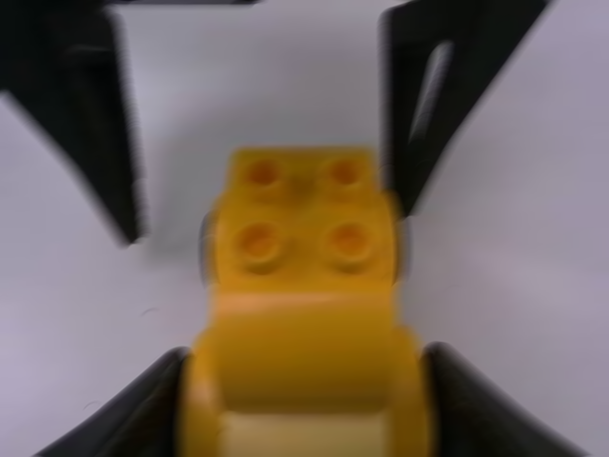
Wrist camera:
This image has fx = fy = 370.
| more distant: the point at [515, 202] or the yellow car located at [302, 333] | The point at [515, 202] |
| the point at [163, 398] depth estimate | 71 mm |
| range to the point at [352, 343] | 68 mm |
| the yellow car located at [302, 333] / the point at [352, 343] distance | 9 mm |
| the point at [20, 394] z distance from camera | 111 mm |
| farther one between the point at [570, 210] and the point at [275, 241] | The point at [570, 210] |
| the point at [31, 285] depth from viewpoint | 132 mm |
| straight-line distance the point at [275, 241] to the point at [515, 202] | 113 mm |
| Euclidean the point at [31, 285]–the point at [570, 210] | 202 mm |
